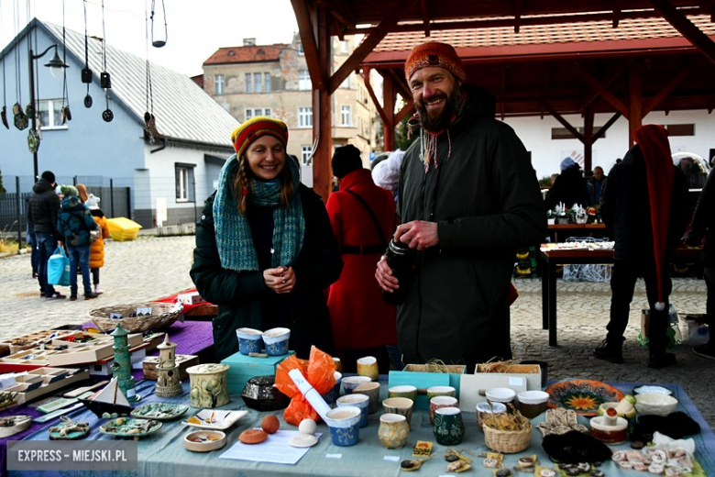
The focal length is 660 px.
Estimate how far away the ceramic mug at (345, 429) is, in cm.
161.9
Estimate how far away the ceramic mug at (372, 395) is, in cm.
187.8
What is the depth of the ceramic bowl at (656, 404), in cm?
174.1
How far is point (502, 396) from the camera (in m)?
1.737
